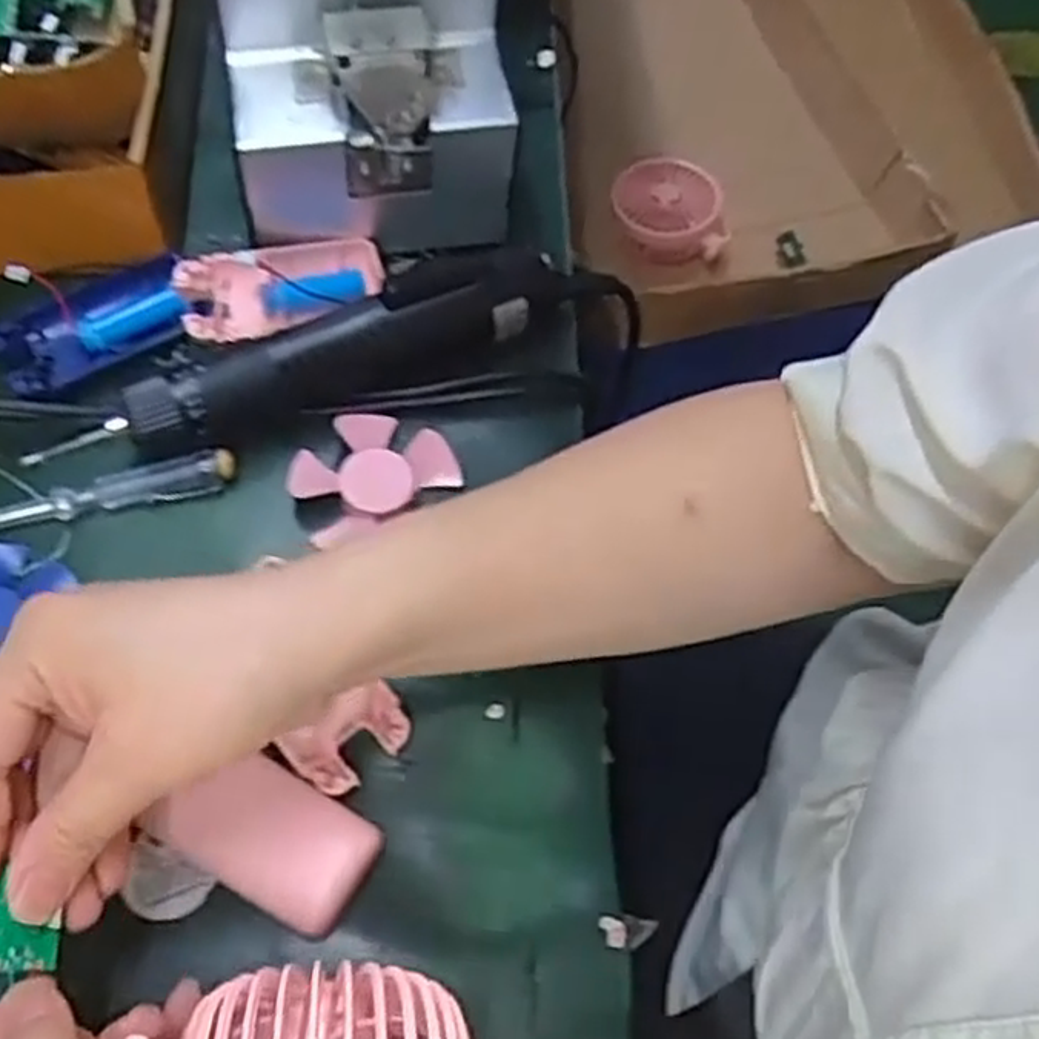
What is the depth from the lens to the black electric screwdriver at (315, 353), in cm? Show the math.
Opposite edges: (136, 451), (564, 272)
Real size across the line of sight ≈ 20.6 cm
Apparent size = √((564 − 136)² + (451 − 272)²) = 464 px
Focal length ≈ 1050 px
Depth = focal length × real size ÷ apparent size = 1050 × 20.6 ÷ 464 = 46.6 cm
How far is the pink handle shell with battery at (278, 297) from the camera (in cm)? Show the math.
Opposite edges: (175, 289), (382, 260)
Real size across the line of sight ≈ 9.7 cm
Apparent size = √((382 − 175)² + (289 − 260)²) = 209 px
Depth = focal length × real size ÷ apparent size = 1050 × 9.7 ÷ 209 = 48.7 cm
